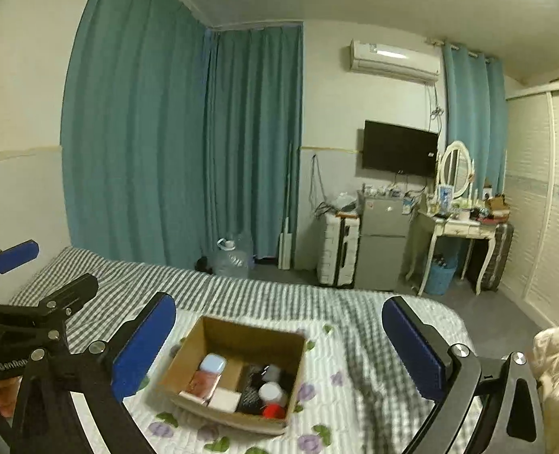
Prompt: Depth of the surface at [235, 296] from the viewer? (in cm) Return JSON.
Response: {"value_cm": 69.6}

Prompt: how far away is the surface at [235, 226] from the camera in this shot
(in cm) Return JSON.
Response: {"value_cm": 248.1}

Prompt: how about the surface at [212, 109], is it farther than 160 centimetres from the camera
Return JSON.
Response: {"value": true}

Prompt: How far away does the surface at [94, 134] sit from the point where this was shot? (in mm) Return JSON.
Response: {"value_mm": 938}

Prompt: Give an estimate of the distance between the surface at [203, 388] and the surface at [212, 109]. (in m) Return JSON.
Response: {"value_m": 2.363}

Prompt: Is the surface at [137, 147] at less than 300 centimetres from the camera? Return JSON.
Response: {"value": true}

